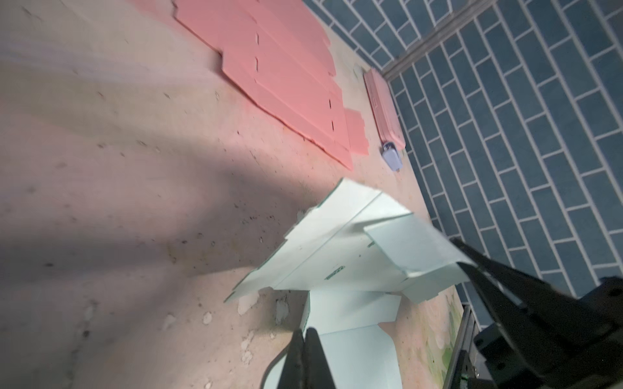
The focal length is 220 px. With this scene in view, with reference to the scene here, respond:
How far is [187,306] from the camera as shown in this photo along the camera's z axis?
14.1 cm

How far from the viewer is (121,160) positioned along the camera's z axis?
5.48 inches

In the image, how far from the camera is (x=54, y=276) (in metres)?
0.105

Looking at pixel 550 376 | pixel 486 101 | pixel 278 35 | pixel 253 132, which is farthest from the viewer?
pixel 486 101

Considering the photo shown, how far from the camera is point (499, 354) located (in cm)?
16.8

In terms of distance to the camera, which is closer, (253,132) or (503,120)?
(253,132)

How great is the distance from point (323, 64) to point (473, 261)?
0.391 m

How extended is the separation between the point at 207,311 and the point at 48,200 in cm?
10.2

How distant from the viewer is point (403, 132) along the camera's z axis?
0.740 m

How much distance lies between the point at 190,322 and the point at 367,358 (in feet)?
0.665

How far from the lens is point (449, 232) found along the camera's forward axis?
2.199 feet

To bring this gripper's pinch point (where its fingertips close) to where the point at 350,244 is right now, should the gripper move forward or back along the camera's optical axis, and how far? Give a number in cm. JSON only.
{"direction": "forward", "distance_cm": 5.6}

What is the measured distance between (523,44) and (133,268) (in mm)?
873

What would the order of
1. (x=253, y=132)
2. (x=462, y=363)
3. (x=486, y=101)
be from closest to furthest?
(x=253, y=132) < (x=462, y=363) < (x=486, y=101)

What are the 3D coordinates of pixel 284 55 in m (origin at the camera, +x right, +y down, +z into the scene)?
(-0.027, -0.212, 0.316)

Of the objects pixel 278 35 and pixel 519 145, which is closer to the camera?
pixel 278 35

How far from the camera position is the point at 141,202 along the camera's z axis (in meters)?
0.140

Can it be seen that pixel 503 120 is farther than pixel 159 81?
Yes

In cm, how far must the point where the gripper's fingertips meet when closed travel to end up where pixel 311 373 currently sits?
2.6

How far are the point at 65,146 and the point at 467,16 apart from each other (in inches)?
35.01

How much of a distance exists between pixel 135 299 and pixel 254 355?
0.088 m

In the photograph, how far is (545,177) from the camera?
530 mm

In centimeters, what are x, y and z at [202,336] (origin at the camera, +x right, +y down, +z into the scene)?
(-6.5, 7.5, 14.2)

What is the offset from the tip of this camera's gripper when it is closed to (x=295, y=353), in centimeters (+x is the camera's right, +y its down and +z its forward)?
(-0.2, -0.4, -1.7)

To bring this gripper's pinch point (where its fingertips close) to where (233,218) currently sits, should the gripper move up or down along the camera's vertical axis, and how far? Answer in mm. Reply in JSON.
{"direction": "up", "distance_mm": 46}

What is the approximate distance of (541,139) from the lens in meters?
0.530

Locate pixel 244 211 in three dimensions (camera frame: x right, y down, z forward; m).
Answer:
(-0.052, -0.001, 0.193)
